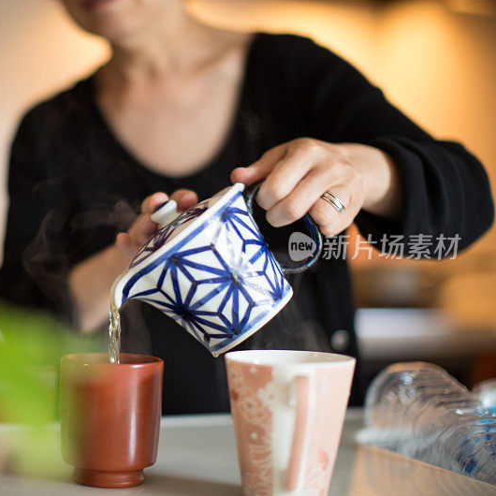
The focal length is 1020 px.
Do you know how wide the pink floral mug is? Answer in centimetres.
8.0 centimetres
Do you know how wide the terracotta cup located at (109, 416) is? Answer in centimetres.
7.6 centimetres
Do you know how wide the blue and white teapot is? Answer in centimetres.
15.5 centimetres
the depth at the terracotta cup located at (109, 416)? Answer in centimetres.
77.0 centimetres
Roughly how far is the blue and white teapot located at (212, 269) from the terracotta cup located at (109, 416) in the actual scene? Answer in centimetres.
13.7 centimetres
